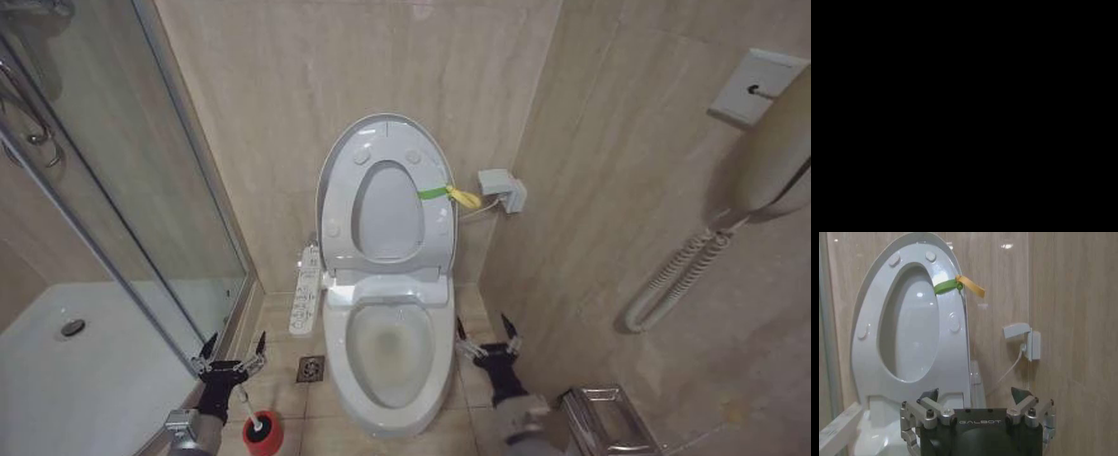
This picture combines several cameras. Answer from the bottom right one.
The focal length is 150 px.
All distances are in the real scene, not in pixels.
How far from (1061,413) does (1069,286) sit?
31.2 cm

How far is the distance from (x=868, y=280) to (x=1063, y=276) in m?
0.664

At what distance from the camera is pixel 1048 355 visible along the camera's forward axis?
59.4cm

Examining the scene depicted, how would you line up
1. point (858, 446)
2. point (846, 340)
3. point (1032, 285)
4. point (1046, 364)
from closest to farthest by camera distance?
point (858, 446)
point (1046, 364)
point (1032, 285)
point (846, 340)

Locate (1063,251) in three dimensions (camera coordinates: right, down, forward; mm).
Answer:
(307, -230, 487)

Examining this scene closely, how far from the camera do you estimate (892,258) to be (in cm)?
52.9

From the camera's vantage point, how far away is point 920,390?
0.484m

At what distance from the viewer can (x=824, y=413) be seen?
2.685 ft

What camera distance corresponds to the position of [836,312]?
2.749ft

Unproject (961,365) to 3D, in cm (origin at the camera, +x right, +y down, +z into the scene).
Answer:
(-2.4, 4.3, 45.2)

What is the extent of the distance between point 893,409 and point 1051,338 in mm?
603

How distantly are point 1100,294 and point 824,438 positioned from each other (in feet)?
2.639

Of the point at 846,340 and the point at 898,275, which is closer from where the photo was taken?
the point at 898,275

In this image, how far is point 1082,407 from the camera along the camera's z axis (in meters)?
0.416

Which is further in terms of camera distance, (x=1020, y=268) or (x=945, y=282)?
(x=1020, y=268)

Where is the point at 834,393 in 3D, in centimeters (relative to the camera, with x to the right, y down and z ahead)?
(-77.0, 20.5, 84.9)

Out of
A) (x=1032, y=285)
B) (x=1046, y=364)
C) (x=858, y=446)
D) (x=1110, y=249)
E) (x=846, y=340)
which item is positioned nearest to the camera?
(x=1110, y=249)

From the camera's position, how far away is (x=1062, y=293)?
49.0cm

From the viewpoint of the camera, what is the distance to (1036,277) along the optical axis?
691mm

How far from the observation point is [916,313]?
0.546 meters

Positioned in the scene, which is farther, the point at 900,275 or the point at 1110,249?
the point at 900,275

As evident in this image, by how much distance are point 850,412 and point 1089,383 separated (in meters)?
0.761

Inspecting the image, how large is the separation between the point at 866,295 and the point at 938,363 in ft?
1.041
